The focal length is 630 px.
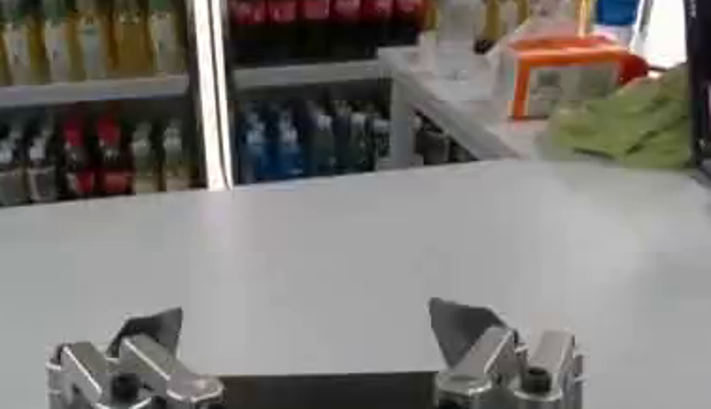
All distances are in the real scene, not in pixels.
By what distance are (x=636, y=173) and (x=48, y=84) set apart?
3.562 feet

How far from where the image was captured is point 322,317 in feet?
1.461

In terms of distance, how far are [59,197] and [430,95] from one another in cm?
86.1

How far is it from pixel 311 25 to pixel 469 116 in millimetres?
595

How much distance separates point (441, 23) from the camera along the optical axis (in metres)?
1.019

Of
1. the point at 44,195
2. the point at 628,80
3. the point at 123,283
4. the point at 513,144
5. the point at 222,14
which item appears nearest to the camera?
the point at 123,283

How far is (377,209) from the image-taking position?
0.602m

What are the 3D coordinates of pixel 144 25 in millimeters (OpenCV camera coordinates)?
(-437, -369, 1246)

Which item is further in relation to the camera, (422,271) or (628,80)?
(628,80)

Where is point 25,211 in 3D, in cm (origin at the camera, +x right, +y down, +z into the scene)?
(-31.9, 0.7, 57.6)

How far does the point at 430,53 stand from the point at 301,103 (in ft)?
1.630

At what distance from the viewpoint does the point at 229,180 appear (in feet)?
4.329

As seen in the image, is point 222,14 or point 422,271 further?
point 222,14

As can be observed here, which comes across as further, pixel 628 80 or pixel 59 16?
pixel 59 16

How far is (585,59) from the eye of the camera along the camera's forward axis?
0.825m

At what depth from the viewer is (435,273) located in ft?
1.653

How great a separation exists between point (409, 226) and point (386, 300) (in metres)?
0.118

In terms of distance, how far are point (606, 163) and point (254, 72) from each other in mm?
803

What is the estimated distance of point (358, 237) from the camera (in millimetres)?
550

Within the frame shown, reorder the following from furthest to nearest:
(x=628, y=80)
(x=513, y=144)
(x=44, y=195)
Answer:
1. (x=44, y=195)
2. (x=628, y=80)
3. (x=513, y=144)

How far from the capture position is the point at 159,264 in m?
0.499

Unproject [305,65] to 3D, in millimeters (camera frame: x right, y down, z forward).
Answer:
(-111, -299, 1340)

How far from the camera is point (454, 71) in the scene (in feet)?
3.393
